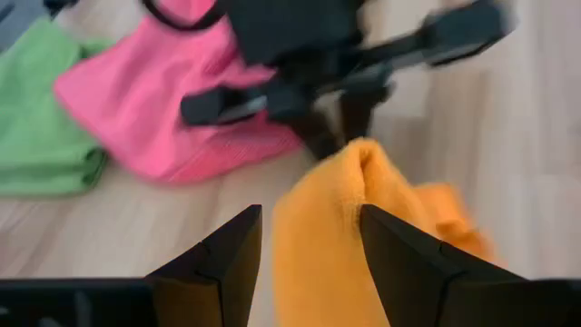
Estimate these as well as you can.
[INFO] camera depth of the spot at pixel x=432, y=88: 22.5 centimeters
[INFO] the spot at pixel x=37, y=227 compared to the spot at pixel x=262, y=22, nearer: the spot at pixel x=262, y=22
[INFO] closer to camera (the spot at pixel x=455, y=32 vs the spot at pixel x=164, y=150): the spot at pixel x=455, y=32
